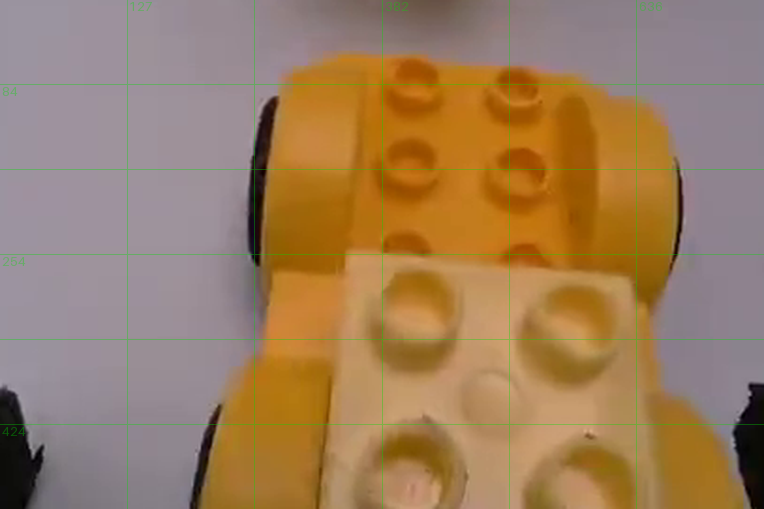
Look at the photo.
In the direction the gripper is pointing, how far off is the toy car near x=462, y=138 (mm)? 36 millimetres forward.
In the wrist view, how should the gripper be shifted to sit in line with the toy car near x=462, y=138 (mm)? 12 millimetres to the right and 25 millimetres up in the gripper's frame.
